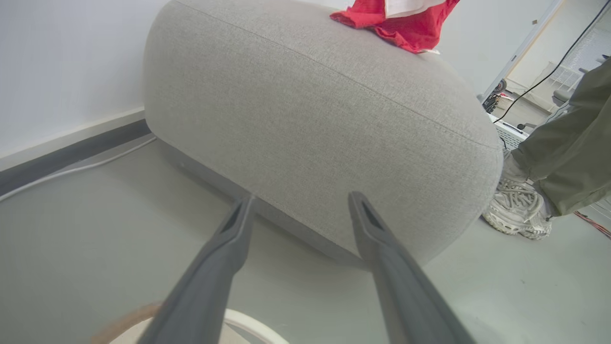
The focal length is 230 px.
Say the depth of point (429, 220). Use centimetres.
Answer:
28.2
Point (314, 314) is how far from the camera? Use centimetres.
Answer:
40.1
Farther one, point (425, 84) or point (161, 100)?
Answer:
point (161, 100)
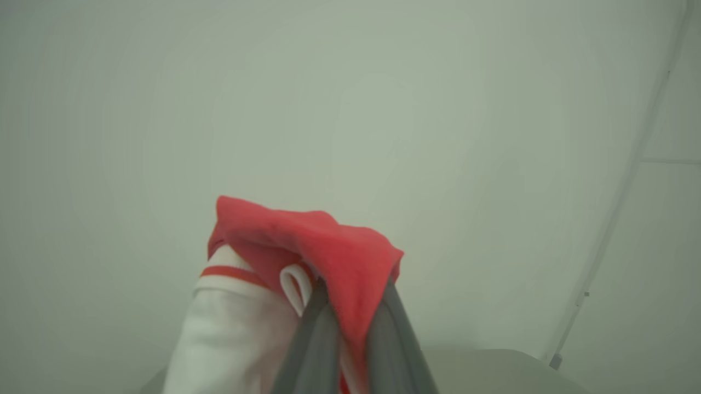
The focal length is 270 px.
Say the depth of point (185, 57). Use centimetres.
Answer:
46.5
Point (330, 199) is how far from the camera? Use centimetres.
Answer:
59.4
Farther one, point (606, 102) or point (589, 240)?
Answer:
point (589, 240)
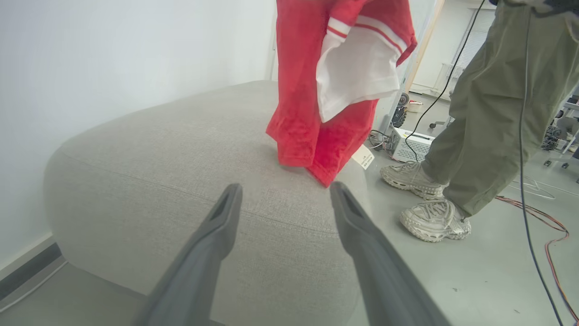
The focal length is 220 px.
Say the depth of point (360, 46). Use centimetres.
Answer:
24.4
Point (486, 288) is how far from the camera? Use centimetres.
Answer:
64.2
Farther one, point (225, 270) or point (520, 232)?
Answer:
point (520, 232)
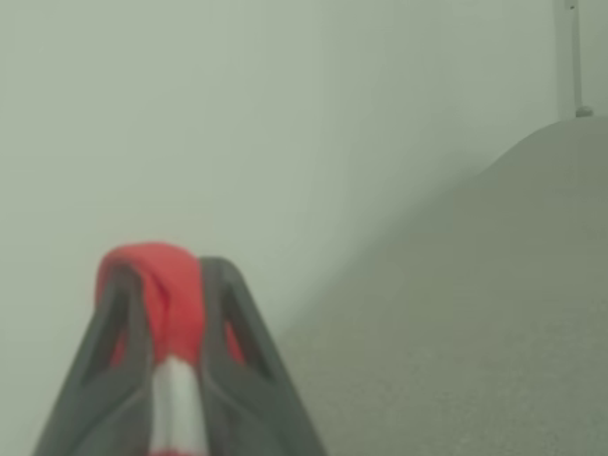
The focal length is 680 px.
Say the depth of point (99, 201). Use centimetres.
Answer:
66.8
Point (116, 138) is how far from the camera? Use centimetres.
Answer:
67.6
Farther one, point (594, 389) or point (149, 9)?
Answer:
point (149, 9)
